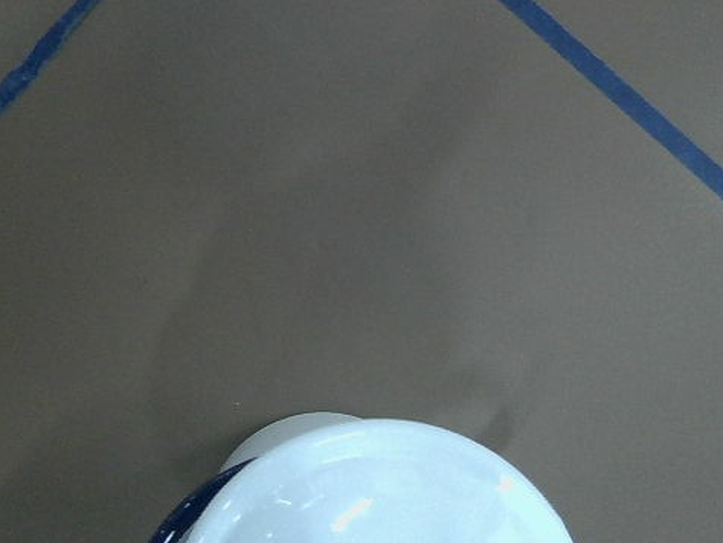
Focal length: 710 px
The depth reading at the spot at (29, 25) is 29.0 cm.
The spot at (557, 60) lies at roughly 29.9 cm from the camera.
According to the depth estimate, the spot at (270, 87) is 29.4 cm from the camera.
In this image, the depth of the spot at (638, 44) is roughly 30.1 cm.
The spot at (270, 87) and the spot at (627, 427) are 20.4 cm apart.
